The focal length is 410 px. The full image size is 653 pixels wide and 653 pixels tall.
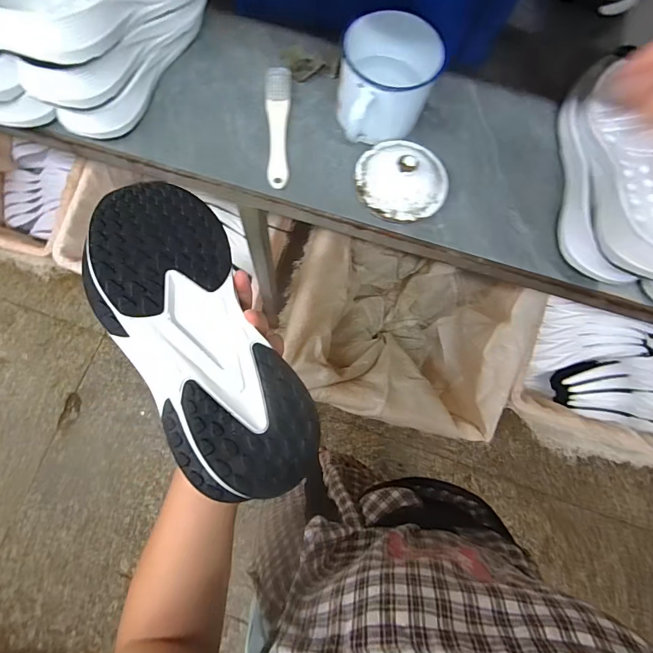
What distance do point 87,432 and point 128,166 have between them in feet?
3.59

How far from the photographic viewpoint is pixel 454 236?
45.7cm

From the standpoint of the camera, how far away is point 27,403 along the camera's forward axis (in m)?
1.29

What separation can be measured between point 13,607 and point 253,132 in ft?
4.92

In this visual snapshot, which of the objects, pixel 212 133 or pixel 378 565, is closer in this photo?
pixel 378 565

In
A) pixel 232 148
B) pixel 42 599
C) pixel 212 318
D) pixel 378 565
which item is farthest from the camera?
pixel 42 599

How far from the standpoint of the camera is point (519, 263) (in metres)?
0.46

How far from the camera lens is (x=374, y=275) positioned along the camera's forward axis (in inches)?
45.62

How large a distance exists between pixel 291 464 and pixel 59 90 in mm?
409

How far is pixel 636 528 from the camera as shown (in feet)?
4.54

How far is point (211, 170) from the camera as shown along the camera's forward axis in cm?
45.3

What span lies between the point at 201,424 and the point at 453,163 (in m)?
0.41

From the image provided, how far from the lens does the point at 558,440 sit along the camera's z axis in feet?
2.88

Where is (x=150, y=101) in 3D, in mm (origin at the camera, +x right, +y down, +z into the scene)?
(-211, -270, 457)

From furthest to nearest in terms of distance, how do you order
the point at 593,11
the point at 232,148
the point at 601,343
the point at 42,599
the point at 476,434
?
the point at 42,599 > the point at 601,343 > the point at 476,434 > the point at 593,11 > the point at 232,148

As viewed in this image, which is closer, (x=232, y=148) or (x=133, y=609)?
(x=133, y=609)

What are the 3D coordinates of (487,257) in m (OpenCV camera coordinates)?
(0.178, -0.078, 0.457)

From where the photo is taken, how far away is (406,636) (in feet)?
0.72

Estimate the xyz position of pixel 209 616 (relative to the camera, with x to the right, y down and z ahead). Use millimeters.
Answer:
(-98, 239, 350)

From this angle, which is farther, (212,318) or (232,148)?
(232,148)

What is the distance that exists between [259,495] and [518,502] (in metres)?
1.31

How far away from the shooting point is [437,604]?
23.9cm

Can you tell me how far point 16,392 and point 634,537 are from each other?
202.5 cm
